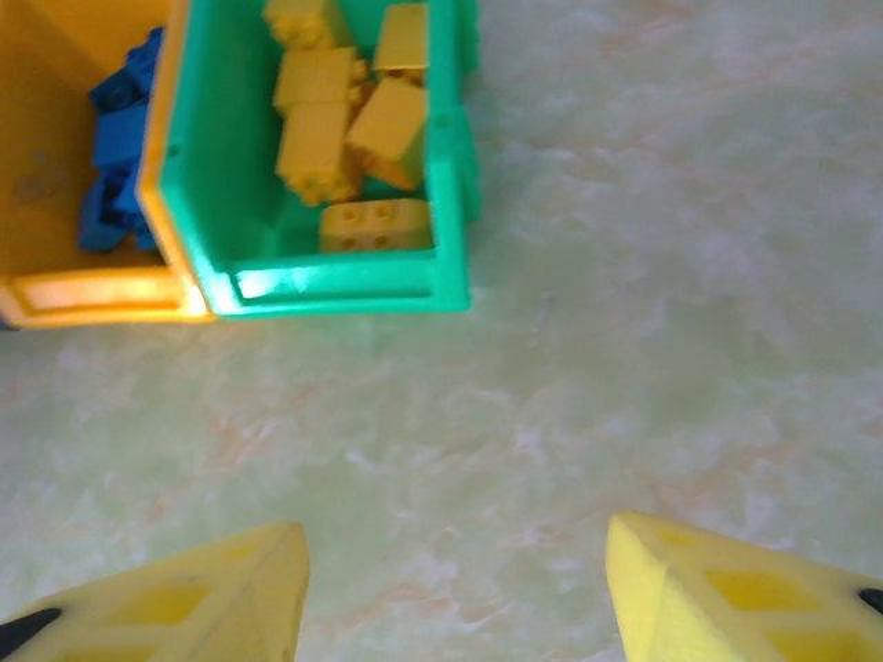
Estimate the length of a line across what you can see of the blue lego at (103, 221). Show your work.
Actual size ≈ 4.2 cm
Endpoints: (100, 251), (109, 176)
Size in the image = √((109 - 100)² + (251 - 176)²) = 76 px
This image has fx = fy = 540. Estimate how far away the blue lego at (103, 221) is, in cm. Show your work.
Distance = focal length · actual size / size in the image = 540 · 4.2 / 76 = 29.8 cm
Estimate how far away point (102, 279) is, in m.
0.25
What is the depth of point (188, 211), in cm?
21.9
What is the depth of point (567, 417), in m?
0.24
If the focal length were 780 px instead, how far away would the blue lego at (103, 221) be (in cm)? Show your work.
Distance = focal length · actual size / size in the image = 780 · 4.2 / 76 = 43.1 cm
